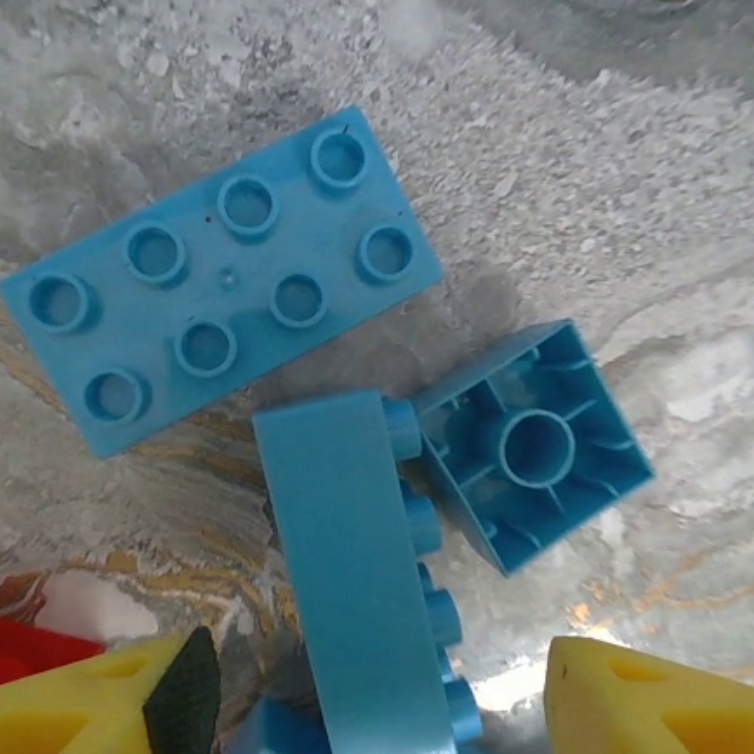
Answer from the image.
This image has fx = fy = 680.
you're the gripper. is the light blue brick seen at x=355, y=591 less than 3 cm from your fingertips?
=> yes
